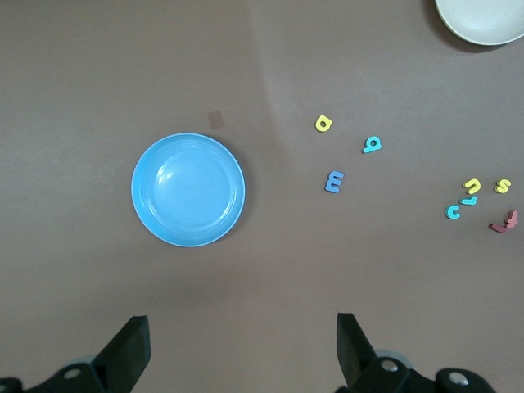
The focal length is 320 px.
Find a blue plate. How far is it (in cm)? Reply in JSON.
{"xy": [188, 190], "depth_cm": 56.9}
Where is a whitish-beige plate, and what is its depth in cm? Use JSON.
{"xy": [484, 21], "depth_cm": 53.8}
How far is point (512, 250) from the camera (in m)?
0.582
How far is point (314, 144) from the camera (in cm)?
56.4
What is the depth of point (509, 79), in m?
0.550
